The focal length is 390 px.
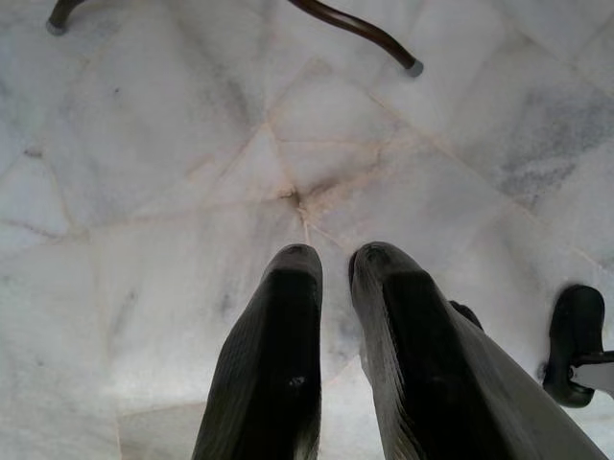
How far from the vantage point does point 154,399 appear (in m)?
0.669

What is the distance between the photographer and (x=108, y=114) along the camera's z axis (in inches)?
27.40

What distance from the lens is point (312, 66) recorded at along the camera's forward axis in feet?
2.261

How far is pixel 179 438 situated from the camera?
2.183 feet

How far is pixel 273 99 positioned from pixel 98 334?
51.9 centimetres

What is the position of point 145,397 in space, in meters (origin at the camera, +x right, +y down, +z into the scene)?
(-0.293, 0.291, 0.670)

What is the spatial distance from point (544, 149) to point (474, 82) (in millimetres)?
169

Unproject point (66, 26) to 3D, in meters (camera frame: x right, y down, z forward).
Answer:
(-0.459, -0.380, 0.713)

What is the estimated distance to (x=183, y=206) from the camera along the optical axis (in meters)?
0.681

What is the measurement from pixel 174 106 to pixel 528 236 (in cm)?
66.2

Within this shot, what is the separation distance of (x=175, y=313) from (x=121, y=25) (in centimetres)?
53.9

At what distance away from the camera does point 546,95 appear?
68.2 cm

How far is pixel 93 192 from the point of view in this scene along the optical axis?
0.688 meters

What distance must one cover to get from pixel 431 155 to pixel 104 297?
2.052 feet

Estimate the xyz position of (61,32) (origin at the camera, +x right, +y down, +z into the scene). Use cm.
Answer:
(-46.7, -36.8, 71.1)

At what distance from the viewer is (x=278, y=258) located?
98 millimetres

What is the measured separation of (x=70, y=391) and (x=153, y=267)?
0.260 meters

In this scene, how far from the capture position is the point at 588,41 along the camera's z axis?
691 mm
